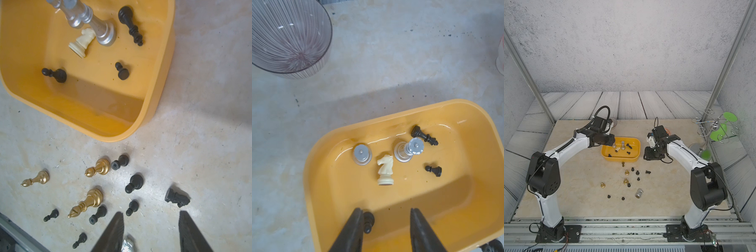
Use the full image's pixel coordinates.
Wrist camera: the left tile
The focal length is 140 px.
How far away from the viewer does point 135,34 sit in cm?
18.9

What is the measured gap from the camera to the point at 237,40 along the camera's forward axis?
0.140m

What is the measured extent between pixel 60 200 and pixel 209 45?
356 millimetres

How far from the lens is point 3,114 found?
381 mm

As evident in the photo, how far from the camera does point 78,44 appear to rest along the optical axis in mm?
230

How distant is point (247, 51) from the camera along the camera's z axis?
136 millimetres

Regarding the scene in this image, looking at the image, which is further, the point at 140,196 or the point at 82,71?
the point at 82,71

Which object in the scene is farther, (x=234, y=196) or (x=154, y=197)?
(x=154, y=197)

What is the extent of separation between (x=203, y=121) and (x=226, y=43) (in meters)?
0.087

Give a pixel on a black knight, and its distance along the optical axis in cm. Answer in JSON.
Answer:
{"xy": [178, 197], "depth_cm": 17.5}

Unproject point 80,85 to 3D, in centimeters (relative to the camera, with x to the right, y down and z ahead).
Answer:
(-7.2, -6.2, 25.5)

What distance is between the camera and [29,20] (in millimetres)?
247

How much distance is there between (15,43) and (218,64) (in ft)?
0.943

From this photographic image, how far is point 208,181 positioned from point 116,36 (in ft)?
0.745

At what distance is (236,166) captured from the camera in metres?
0.146

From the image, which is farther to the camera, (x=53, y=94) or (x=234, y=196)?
(x=53, y=94)

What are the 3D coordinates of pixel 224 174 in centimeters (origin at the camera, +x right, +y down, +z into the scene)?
(12.1, 5.5, 15.3)

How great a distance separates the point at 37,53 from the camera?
271 millimetres
